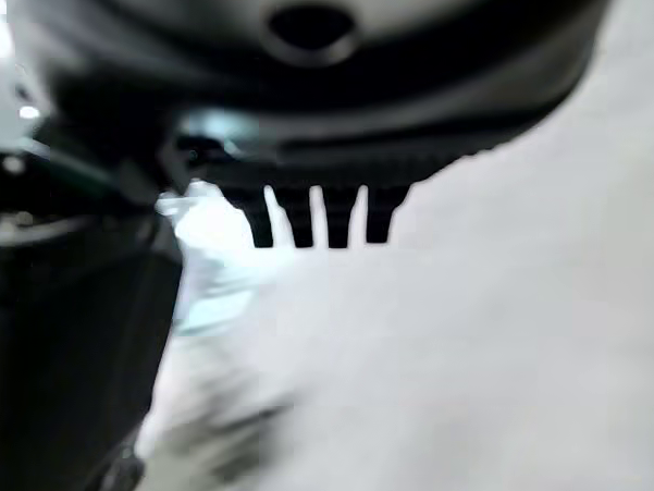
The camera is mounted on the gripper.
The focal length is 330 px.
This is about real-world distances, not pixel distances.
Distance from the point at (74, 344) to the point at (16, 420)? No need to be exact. about 2 centimetres
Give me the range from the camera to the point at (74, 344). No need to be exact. about 6 centimetres
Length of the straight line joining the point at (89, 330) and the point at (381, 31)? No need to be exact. about 7 centimetres
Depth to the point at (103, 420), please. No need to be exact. about 8 centimetres
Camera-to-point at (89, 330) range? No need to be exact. about 7 centimetres
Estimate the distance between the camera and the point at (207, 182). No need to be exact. about 7 centimetres
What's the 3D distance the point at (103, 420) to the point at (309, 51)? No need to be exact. about 9 centimetres
